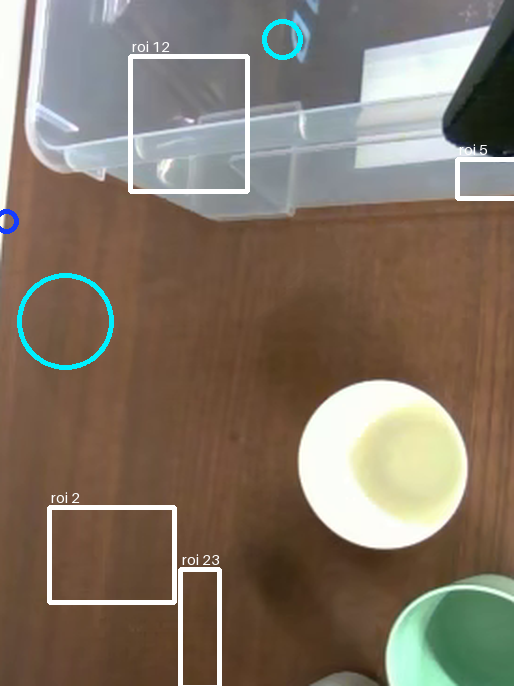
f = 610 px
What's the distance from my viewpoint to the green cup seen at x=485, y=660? about 306 mm
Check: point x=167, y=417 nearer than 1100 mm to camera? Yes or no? yes
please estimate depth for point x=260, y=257 about 416 mm
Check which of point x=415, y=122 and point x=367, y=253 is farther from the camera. point x=367, y=253
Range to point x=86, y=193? about 496 mm
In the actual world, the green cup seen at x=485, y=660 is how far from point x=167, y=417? about 255 mm
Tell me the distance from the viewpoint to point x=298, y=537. about 374 mm
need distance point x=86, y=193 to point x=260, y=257 about 168 mm
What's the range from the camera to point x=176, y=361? about 434 mm
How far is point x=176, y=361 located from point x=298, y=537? about 150 mm
